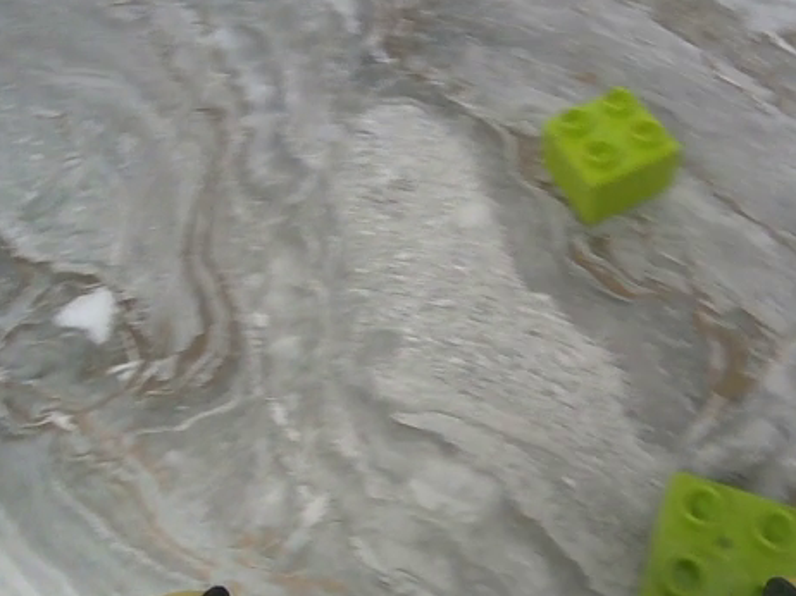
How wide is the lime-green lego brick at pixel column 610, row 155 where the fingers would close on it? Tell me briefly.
Maybe 4 cm.
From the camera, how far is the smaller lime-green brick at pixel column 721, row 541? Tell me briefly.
I'd say 15 cm.
